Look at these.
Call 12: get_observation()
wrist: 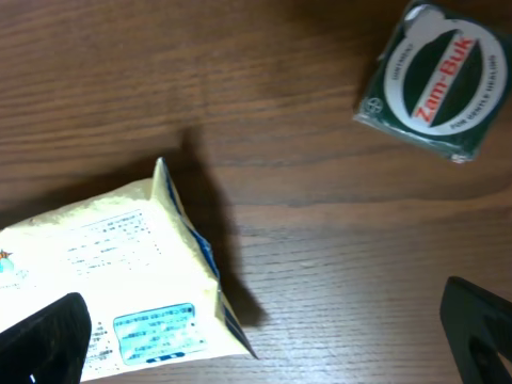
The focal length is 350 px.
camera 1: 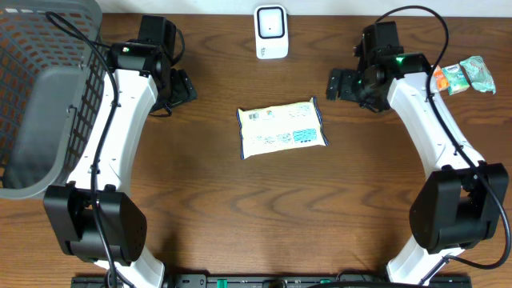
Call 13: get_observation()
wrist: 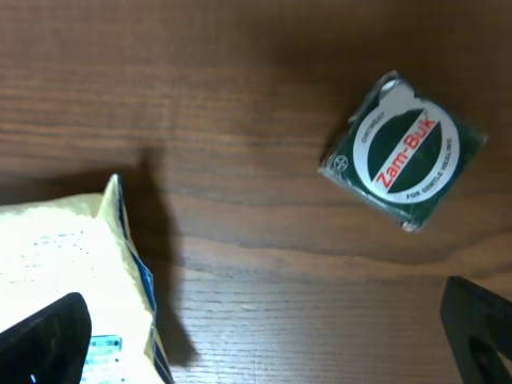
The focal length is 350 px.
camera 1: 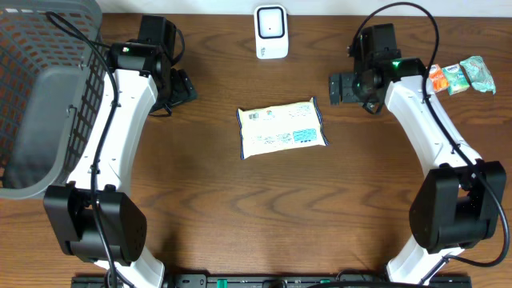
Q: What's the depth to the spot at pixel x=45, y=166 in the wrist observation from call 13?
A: 213 mm
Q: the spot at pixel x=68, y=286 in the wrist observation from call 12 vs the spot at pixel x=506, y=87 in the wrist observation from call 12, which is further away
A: the spot at pixel x=68, y=286 in the wrist observation from call 12
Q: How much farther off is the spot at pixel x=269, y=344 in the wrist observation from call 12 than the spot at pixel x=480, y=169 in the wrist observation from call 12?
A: 39 mm
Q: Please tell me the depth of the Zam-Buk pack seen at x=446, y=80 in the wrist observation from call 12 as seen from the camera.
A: 170 mm
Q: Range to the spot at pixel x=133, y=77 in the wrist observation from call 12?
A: 222 mm
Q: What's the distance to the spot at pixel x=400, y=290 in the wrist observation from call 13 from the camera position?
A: 211 mm
